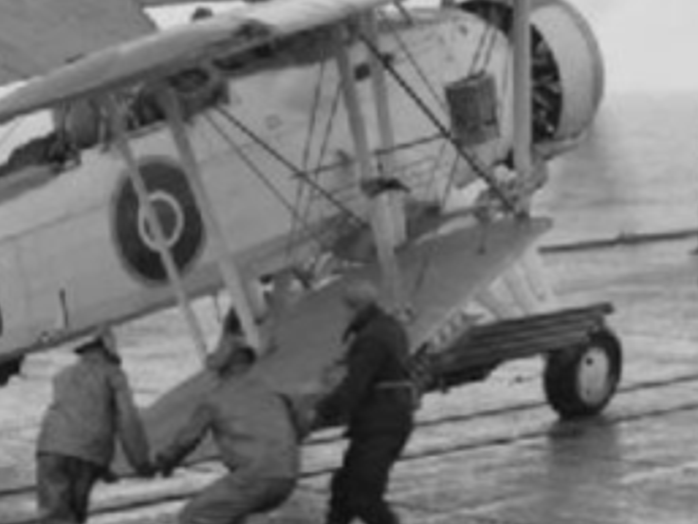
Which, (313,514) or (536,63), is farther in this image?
(536,63)

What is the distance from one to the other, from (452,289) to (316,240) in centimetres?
124

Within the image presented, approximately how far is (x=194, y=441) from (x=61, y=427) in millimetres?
751

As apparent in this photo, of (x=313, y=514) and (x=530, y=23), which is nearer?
(x=313, y=514)

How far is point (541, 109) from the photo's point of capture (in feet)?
59.3

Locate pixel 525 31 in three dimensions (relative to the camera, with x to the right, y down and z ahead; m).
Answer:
(1.17, -1.54, 16.63)

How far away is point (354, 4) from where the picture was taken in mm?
14013

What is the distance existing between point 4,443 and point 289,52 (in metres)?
3.64

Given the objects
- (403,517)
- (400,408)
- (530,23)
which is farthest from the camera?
(530,23)

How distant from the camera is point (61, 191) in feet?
48.3

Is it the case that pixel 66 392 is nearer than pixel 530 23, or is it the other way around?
pixel 66 392

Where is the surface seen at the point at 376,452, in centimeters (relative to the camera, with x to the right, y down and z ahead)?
(13, 91, 1189)

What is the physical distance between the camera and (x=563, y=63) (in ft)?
59.6

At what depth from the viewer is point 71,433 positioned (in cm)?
1208

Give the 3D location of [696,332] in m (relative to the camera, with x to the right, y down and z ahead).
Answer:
(3.12, 0.63, 22.72)

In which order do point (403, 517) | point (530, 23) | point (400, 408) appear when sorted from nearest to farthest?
point (400, 408) → point (403, 517) → point (530, 23)

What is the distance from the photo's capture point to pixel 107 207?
587 inches

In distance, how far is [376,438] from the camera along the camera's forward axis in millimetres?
11892

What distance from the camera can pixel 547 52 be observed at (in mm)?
18068

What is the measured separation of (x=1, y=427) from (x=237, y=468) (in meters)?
6.93

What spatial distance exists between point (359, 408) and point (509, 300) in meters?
5.61

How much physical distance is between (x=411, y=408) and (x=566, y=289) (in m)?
15.6

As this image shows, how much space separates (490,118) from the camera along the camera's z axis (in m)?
17.1
